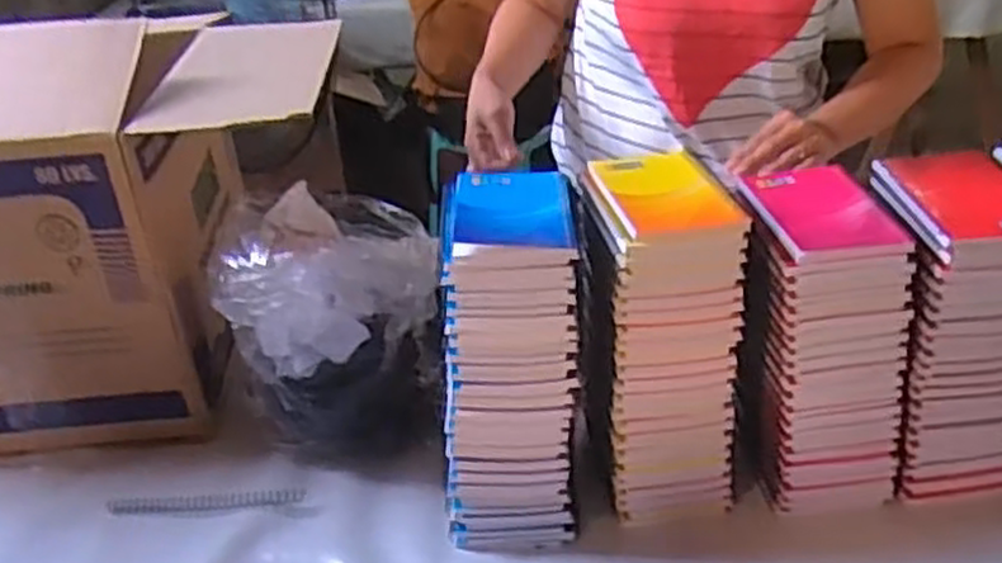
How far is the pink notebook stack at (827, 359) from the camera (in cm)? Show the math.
Edges: (825, 167), (836, 511)
Physical size ~ 26.1 cm
Apparent size = sqrt((836 - 825)**2 + (511 - 167)**2) = 344 px
Focal length ~ 940 px
Depth = focal length * physical size / apparent size = 940 * 26.1 / 344 = 71.3 cm
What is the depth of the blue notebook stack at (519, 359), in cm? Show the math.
Edges: (510, 173), (510, 548)
Physical size ~ 28.4 cm
Apparent size = 548 - 173 = 375 px
Depth = focal length * physical size / apparent size = 940 * 28.4 / 375 = 71.2 cm
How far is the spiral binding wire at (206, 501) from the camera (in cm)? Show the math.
Edges: (107, 508), (304, 496)
Physical size ~ 16.4 cm
Apparent size = sqrt((304 - 107)**2 + (508 - 496)**2) = 197 px
Depth = focal length * physical size / apparent size = 940 * 16.4 / 197 = 78.3 cm
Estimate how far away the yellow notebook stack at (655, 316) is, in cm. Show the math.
Edges: (664, 152), (697, 514)
Physical size ~ 27.9 cm
Apparent size = sqrt((697 - 664)**2 + (514 - 152)**2) = 364 px
Depth = focal length * physical size / apparent size = 940 * 27.9 / 364 = 72.0 cm
